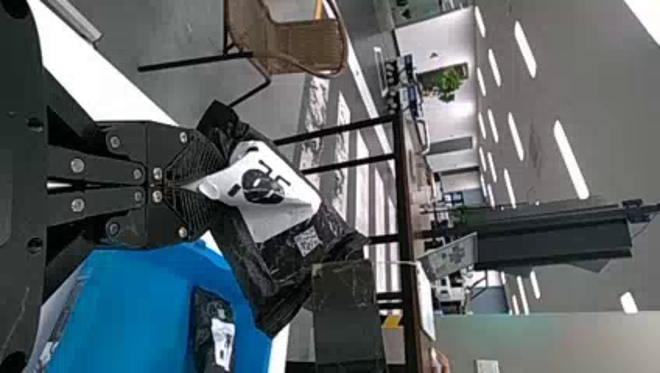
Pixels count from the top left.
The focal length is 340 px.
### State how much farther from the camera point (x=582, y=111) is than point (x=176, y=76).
227.5 centimetres

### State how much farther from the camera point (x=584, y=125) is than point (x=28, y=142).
374.9 centimetres

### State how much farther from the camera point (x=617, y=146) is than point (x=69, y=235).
311.4 centimetres

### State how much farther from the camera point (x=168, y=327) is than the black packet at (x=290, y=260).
20.7 centimetres

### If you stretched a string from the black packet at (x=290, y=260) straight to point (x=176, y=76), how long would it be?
162.3 centimetres

